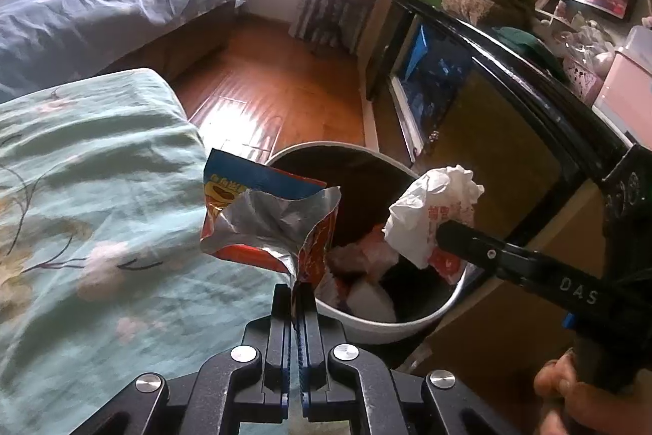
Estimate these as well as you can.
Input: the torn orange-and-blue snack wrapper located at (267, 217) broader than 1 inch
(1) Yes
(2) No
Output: 1
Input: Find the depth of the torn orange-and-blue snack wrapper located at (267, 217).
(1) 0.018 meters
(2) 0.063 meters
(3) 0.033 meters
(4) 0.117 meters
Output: 4
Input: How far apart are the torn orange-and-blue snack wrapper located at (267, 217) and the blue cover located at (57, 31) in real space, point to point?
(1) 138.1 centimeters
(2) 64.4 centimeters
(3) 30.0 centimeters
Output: 2
